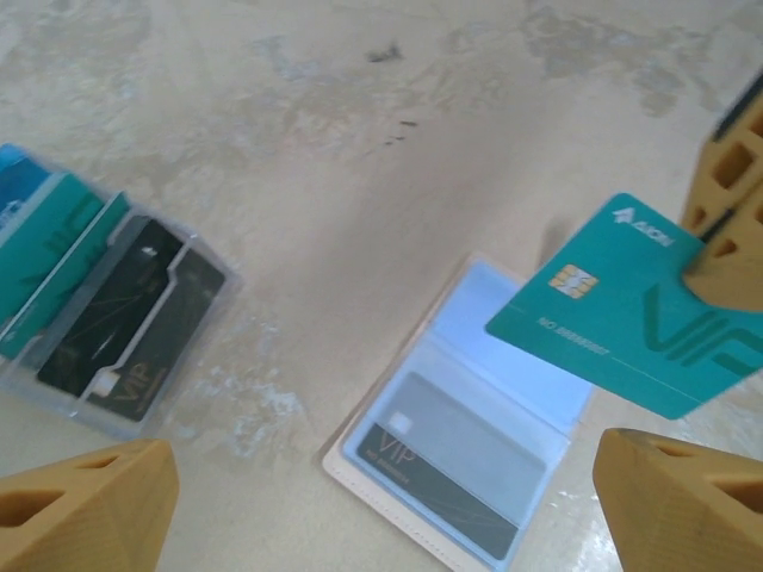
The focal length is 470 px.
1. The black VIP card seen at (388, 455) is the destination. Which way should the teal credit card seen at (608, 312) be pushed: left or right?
left
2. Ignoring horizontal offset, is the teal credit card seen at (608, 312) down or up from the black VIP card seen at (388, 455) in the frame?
up
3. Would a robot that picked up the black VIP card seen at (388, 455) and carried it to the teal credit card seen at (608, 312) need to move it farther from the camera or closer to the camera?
closer
